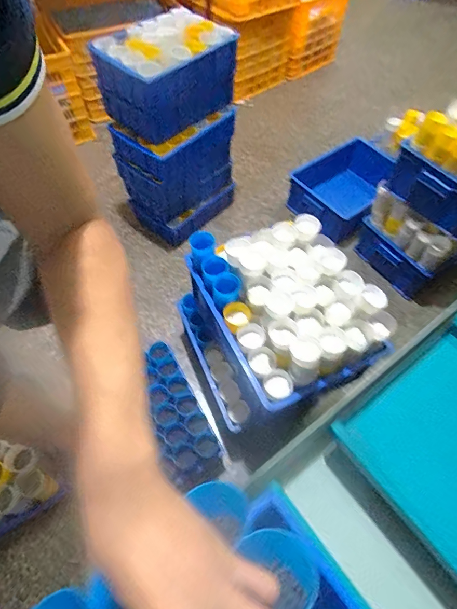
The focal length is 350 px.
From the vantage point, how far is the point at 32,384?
1.190 metres

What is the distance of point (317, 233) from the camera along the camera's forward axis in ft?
2.788

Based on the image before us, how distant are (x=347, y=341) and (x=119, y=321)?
55.8 centimetres

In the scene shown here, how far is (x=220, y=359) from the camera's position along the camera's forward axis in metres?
1.014

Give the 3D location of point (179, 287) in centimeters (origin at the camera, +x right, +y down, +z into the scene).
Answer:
(-19.3, -6.6, 139.0)

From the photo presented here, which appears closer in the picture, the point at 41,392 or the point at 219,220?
the point at 41,392

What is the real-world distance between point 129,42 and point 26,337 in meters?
0.980

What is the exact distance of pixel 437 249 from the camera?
3.866ft

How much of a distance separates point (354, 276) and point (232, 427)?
0.511 meters

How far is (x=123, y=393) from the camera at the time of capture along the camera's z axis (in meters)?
0.241

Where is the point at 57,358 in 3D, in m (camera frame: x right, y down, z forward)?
(-0.593, 0.190, 1.218)

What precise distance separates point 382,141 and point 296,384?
148.5 cm

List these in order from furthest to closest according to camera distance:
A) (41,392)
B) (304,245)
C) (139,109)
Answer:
(41,392), (139,109), (304,245)

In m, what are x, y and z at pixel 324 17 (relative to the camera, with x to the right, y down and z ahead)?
(0.484, -1.431, 1.798)

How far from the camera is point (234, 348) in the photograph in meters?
0.793

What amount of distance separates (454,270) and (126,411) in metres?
1.346

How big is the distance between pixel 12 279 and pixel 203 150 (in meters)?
1.043

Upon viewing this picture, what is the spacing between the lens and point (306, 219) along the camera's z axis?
2.889 feet

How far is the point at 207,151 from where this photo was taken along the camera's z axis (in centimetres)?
133.4

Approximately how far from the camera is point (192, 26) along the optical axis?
1.089 m

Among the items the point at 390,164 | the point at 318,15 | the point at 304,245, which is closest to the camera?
the point at 304,245

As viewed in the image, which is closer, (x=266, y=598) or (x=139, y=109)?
(x=266, y=598)

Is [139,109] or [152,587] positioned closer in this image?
[152,587]
